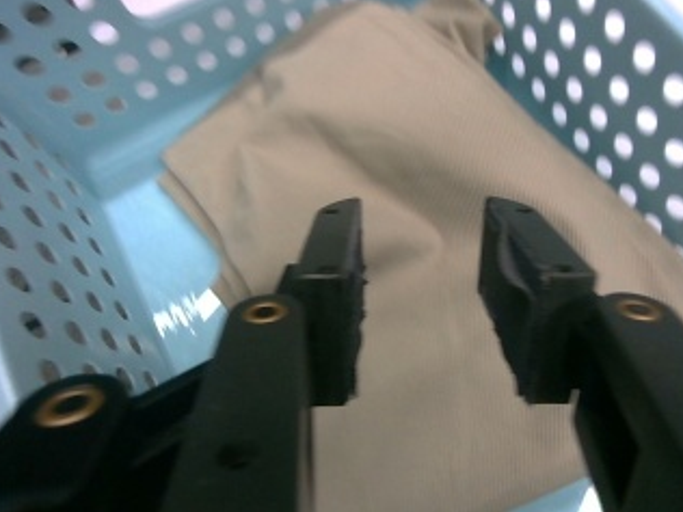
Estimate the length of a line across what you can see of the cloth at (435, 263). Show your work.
True size ≈ 21.9 cm
Edge pixels: (293, 39), (572, 478)
Size in the image = √((572 - 293)² + (478 - 39)²) = 520 px
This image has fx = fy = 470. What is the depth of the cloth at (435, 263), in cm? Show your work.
Depth = focal length · true size / size in the image = 470 · 21.9 / 520 = 19.8 cm
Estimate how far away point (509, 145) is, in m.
0.19
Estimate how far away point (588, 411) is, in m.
0.07
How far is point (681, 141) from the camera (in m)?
0.15
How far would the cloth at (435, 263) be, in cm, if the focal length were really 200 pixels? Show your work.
Depth = focal length · true size / size in the image = 200 · 21.9 / 520 = 8.4 cm
